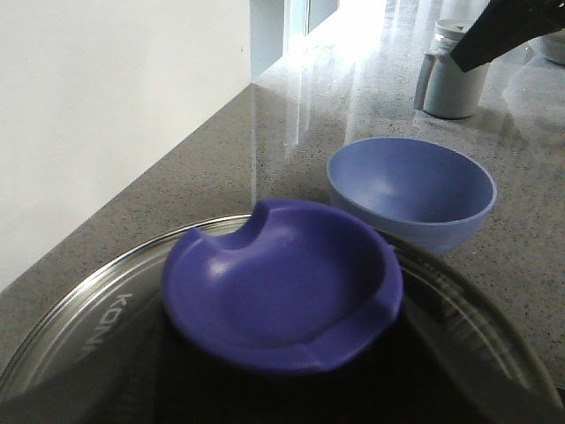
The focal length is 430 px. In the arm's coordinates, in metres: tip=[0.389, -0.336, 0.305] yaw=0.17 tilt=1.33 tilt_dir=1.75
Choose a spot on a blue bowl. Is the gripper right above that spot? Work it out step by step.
Blue bowl: at (418, 190)
Where the gripper would land: (281, 318)
Error right in the picture: about 0.144 m
Error up in the picture: about 0.302 m
Picture right, in the arm's axes = (cos(yaw), sin(yaw)) = (cos(0.17), sin(0.17)) = (0.986, 0.169)
Picture up, in the arm's axes = (-sin(yaw), cos(yaw)) = (-0.169, 0.986)
Move = error right * picture right + error up * picture up = 0.144 * (0.986, 0.169) + 0.302 * (-0.169, 0.986) = (0.091, 0.322) m
Target = tip + move = (0.389, -0.336) + (0.091, 0.322) = (0.480, -0.014) m
Distance to move = sqrt(0.091^2 + 0.322^2) = 0.335 m
Lined up (within 0.02 m)? 0.335 >= 0.02, so no
